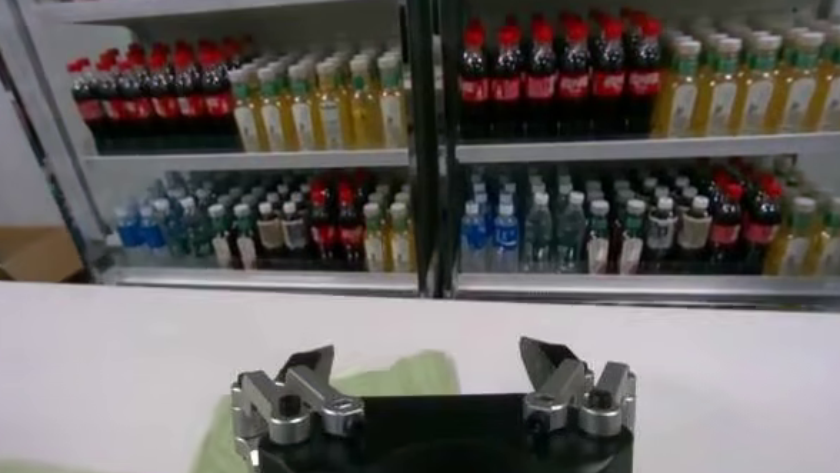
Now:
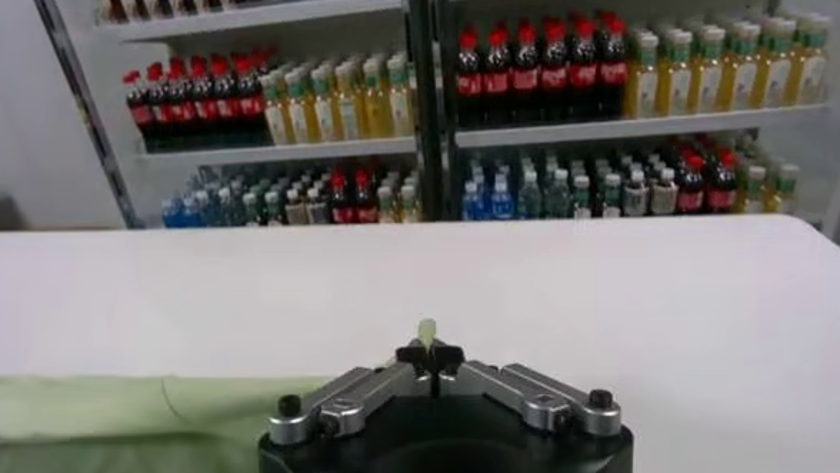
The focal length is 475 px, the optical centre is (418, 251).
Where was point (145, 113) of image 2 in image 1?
[93, 108]
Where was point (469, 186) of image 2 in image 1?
[470, 207]
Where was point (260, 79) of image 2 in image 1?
[230, 74]
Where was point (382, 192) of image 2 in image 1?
[369, 209]
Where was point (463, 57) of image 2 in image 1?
[468, 58]
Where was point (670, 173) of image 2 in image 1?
[704, 202]
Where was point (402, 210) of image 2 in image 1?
[390, 231]
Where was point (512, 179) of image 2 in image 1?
[518, 200]
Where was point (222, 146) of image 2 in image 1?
[184, 150]
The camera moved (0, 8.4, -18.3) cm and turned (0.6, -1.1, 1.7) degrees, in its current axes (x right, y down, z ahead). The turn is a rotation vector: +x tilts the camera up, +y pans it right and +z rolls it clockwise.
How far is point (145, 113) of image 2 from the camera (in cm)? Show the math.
Same point in image 1: (93, 108)
Lens distortion: small
Corrected for the turn = (93, 108) rotated by (-0.6, 1.1, -1.7) degrees = (103, 125)
Disparity in x = 103 - 145 = -42 px
Pixels from centre = 103 - 418 = -315 px
Depth = (focal length * move right - pixels from centre * move ahead) / disparity = (475 * 0 - (-315) * (-18.3)) / (-42) = (0 - 5764.5) / (-42) = -5764.5 / (-42) = 137.2 cm
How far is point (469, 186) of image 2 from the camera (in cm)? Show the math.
Same point in image 1: (470, 207)
Lens distortion: small
Corrected for the turn = (470, 207) rotated by (-0.6, 1.1, -1.7) degrees = (478, 210)
Disparity in y = 210 - 186 = 24 px
Pixels from centre = 210 - 251 = -41 px
Depth = (focal length * move down - pixels from centre * move ahead) / disparity = (475 * 8.4 - (-41) * (-18.3)) / 24 = (3990 - 750.3) / 24 = 3239.7 / 24 = 135.0 cm
